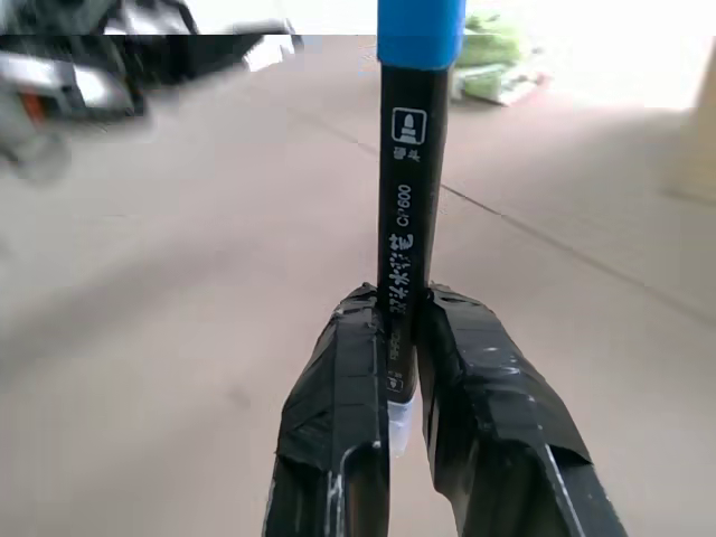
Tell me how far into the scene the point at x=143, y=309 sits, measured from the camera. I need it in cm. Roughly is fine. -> About 33 centimetres
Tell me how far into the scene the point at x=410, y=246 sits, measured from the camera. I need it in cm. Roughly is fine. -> About 8 centimetres
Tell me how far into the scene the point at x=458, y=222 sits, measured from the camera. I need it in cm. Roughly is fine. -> About 31 centimetres
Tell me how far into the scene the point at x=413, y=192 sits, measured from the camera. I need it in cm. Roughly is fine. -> About 8 centimetres
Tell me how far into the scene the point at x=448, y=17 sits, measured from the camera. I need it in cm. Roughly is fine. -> About 6 centimetres
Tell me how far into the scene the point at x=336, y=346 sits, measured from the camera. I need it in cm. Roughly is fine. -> About 7 centimetres
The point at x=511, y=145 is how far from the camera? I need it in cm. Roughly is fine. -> About 36 centimetres
